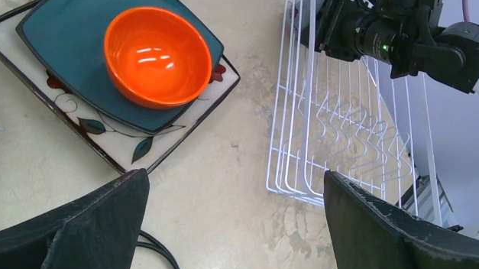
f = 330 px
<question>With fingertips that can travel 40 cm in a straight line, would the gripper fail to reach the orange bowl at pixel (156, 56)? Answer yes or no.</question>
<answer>no</answer>
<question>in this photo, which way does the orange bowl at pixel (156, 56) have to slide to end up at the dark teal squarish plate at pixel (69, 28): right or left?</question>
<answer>left</answer>
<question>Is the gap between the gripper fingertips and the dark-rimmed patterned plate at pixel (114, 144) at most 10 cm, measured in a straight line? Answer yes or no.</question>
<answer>no</answer>
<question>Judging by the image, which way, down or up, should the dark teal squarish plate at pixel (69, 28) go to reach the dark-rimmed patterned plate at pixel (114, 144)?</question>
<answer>down</answer>
